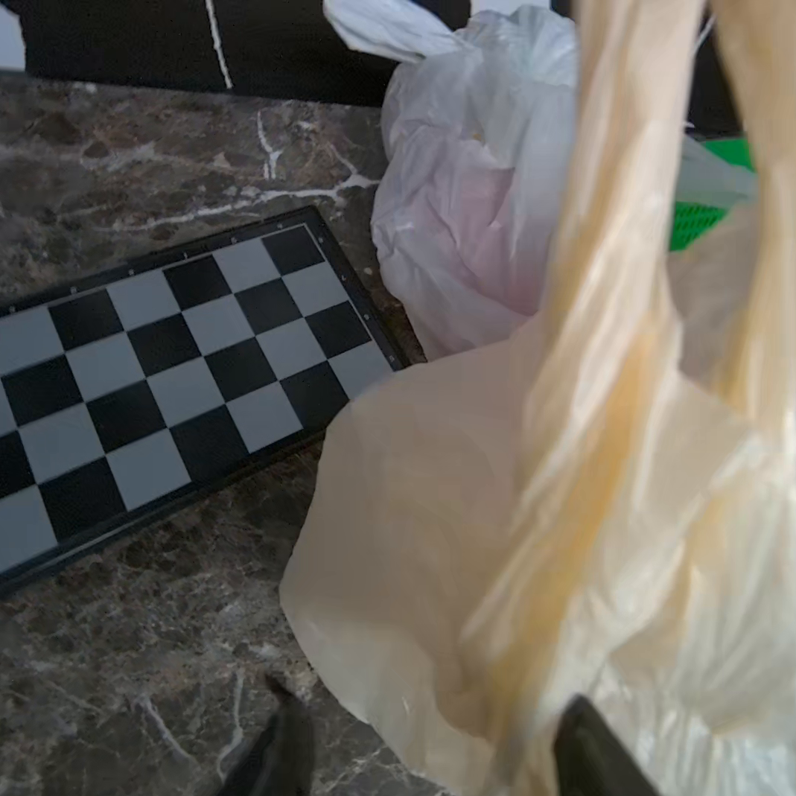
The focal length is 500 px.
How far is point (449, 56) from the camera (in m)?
0.29
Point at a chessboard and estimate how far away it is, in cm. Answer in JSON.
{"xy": [18, 430], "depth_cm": 25.5}
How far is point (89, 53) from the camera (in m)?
0.40
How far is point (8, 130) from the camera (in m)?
0.36
